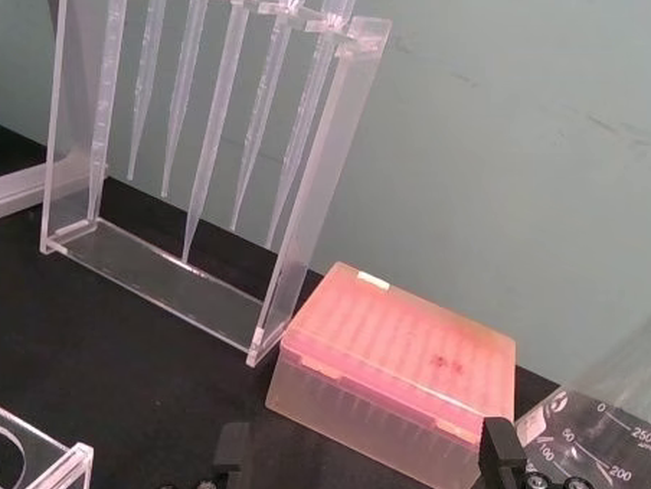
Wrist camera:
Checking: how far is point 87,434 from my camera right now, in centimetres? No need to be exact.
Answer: 25
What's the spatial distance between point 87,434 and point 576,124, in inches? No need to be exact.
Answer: 22
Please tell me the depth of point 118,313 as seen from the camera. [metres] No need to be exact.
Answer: 0.32
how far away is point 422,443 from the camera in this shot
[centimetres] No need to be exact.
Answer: 27
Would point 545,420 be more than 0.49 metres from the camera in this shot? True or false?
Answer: False.
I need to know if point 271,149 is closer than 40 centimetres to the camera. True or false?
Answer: False.
